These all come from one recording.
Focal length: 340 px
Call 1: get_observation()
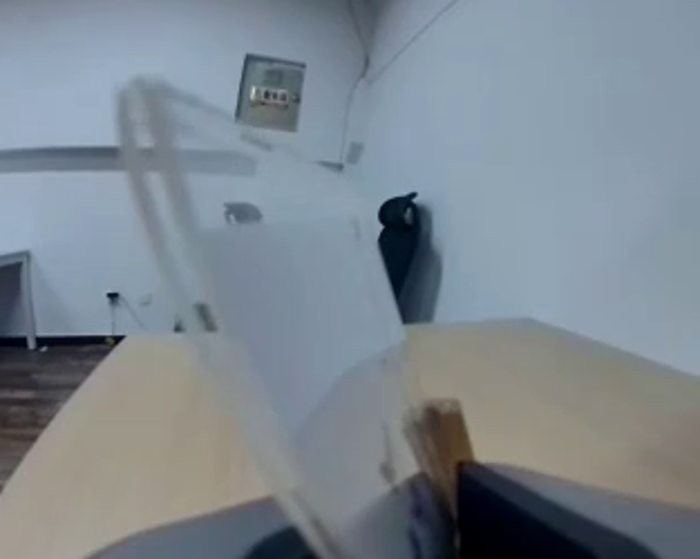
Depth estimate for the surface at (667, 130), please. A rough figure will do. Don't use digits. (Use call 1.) Forty-eight centimetres
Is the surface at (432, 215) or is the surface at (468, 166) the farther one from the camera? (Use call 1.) The surface at (432, 215)
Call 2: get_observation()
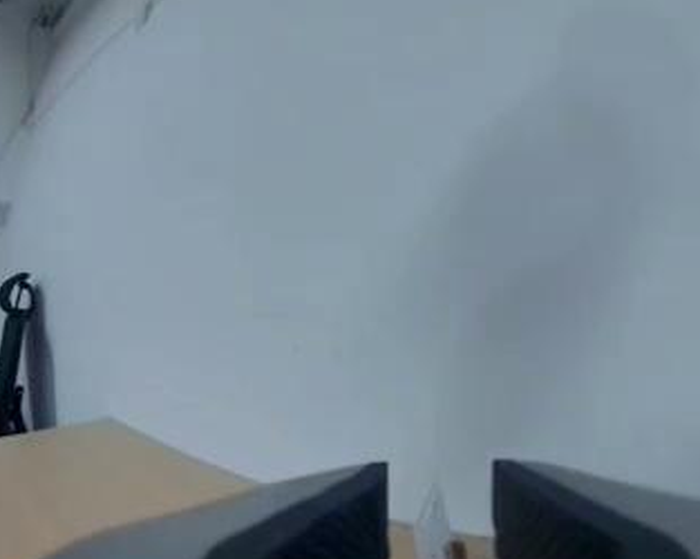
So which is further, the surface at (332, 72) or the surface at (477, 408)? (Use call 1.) The surface at (332, 72)
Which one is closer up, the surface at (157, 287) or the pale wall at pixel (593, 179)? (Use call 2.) The pale wall at pixel (593, 179)
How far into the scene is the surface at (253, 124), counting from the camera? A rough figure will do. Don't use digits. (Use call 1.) Two hundred twenty-seven centimetres
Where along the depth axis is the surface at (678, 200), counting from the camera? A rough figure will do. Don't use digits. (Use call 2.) Thirty centimetres
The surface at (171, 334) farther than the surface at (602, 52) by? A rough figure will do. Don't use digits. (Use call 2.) Thirty-five centimetres
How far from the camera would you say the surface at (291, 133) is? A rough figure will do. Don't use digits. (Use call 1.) Two hundred thirty-four centimetres
